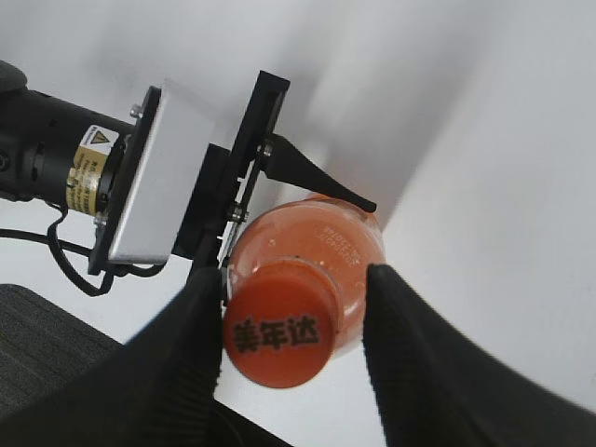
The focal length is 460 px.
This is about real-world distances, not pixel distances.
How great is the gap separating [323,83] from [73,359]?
1173 millimetres

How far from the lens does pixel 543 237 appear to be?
0.324 m

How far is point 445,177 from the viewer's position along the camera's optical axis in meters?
0.333

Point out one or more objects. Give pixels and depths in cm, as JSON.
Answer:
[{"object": "cap", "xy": [280, 336], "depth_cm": 11.4}]

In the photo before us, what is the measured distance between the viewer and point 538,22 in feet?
1.029

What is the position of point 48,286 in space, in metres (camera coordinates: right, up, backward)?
(-0.215, -0.069, -0.395)

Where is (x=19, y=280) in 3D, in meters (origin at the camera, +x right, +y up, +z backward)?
(-0.243, -0.065, -0.399)

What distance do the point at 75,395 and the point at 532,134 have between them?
1.075ft

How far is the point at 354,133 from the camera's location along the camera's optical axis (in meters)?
0.342

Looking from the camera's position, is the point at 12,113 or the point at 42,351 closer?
the point at 12,113

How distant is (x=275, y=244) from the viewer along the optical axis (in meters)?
0.153

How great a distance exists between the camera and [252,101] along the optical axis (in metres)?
0.260

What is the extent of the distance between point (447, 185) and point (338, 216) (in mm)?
189

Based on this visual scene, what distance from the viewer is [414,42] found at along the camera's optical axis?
329 mm

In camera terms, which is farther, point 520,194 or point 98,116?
point 520,194

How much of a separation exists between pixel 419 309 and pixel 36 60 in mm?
406

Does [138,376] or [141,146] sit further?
[141,146]

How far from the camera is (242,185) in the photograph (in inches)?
10.54
